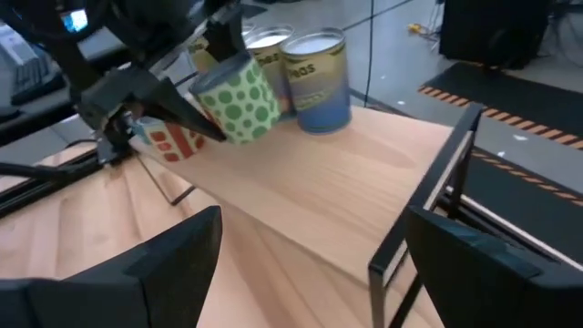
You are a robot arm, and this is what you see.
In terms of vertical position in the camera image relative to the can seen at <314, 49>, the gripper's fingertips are further down.
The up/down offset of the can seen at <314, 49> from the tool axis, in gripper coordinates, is 0.06 m up.
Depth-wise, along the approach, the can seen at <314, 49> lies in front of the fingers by 0.22 m.
